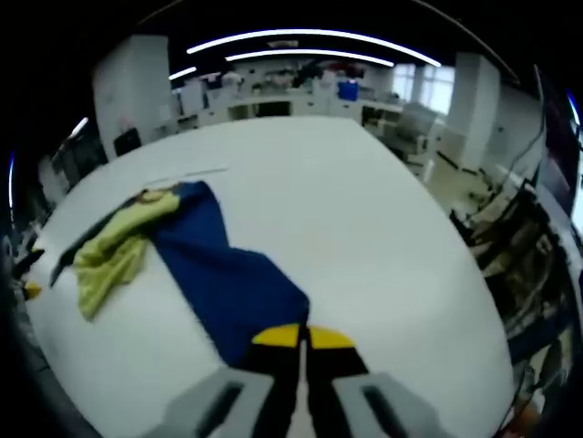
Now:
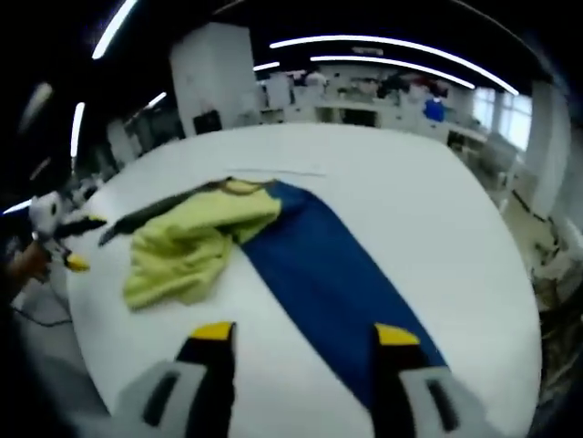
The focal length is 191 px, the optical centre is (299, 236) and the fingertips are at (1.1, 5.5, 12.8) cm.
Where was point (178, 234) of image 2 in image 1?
[106, 244]
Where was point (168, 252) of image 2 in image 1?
[102, 262]
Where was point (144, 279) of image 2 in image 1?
[89, 288]
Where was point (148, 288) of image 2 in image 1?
[94, 294]
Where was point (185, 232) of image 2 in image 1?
[110, 241]
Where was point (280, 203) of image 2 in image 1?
[178, 200]
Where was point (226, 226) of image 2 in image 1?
[139, 229]
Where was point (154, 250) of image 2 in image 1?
[91, 264]
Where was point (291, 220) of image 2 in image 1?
[191, 211]
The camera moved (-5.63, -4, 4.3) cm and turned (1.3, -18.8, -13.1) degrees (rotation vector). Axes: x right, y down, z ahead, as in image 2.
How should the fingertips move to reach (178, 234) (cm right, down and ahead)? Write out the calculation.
Match in image 1: (106, 244)
Lens distortion: too large to triangulate
Depth by eye ≈ 22.1 cm
Right of the camera ≈ -16.2 cm
Down from the camera ≈ -0.4 cm
Offset = (right, down, depth) - fingertips = (-16.2, -0.4, 22.1) - (1.1, 5.5, 12.8) = (-17.3, -5.9, 9.3) cm
Would the fingertips close on that exact spot? no
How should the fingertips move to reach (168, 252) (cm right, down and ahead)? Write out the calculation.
Match in image 1: (102, 262)
Lens distortion: too large to triangulate
Depth by eye ≈ 22.8 cm
Right of the camera ≈ -18.7 cm
Down from the camera ≈ 2.2 cm
Offset = (right, down, depth) - fingertips = (-18.7, 2.2, 22.8) - (1.1, 5.5, 12.8) = (-19.8, -3.3, 10.0) cm
Would the fingertips close on that exact spot? no
